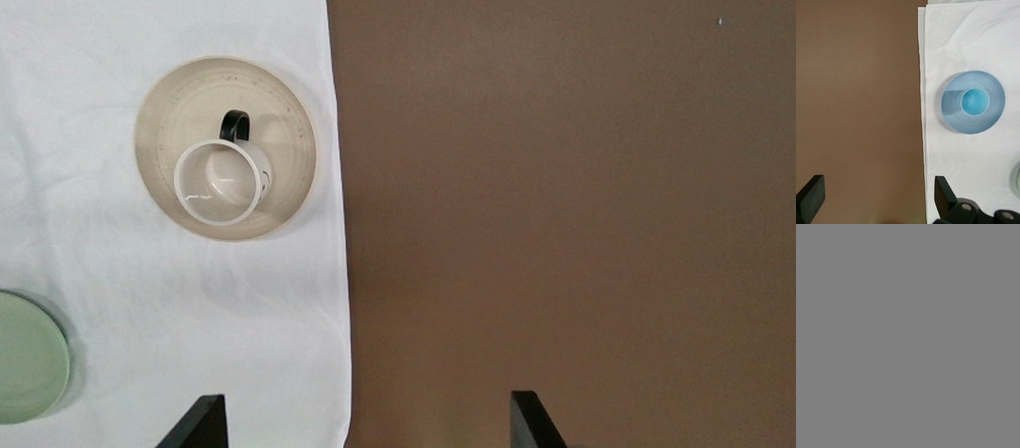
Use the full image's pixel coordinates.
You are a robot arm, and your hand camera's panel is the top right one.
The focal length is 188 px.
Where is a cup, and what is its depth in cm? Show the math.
Location: (975, 101)
Edges: (958, 105), (988, 99)
Size in the image = sqrt((988 - 958)^2 + (105 - 99)^2) = 31 px
Physical size ≈ 9.0 cm
Depth = focal length * physical size / size in the image = 188 * 9.0 / 31 = 54.6 cm
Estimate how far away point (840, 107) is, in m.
0.61
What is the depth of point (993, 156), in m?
0.63
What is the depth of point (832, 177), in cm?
65.6
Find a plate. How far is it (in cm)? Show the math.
Location: (952, 111)
Edges: (941, 102), (1004, 102)
Size in the image = 1004 - 941 = 63 px
Physical size ≈ 19.9 cm
Depth = focal length * physical size / size in the image = 188 * 19.9 / 63 = 59.4 cm
